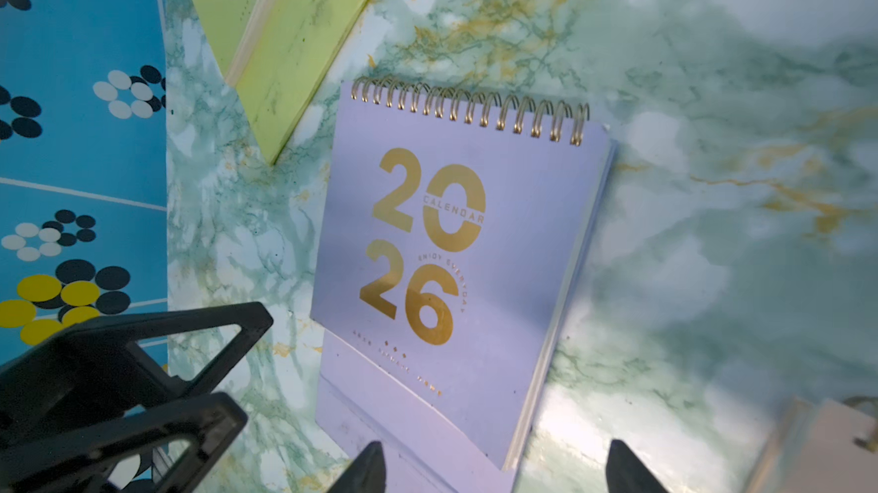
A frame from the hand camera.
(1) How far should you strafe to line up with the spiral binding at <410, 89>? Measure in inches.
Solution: left: 1.6
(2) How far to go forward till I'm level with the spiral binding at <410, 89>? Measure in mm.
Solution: 133
